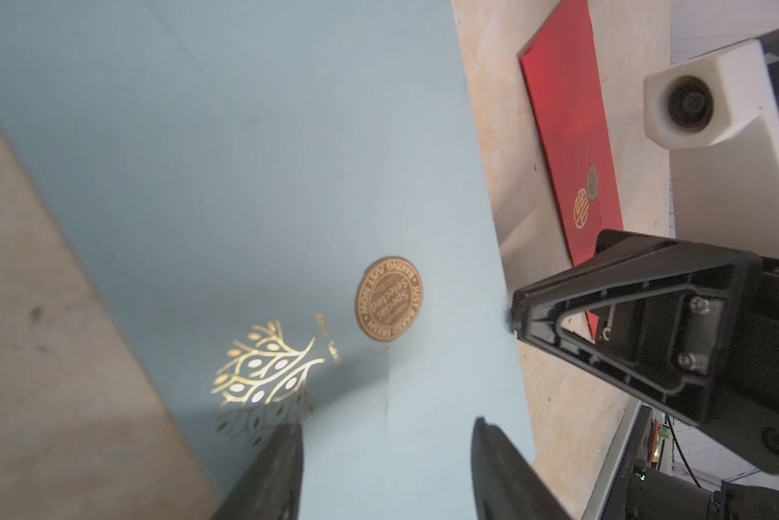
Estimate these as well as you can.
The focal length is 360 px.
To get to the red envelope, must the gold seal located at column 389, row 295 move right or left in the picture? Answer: Right
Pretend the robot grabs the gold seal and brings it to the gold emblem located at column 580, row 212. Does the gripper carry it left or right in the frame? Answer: Right
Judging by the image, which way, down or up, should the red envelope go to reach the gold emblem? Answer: Down
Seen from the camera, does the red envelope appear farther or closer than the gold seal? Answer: Farther
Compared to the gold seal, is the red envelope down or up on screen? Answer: Up
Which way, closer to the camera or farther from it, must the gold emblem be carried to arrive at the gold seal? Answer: Closer
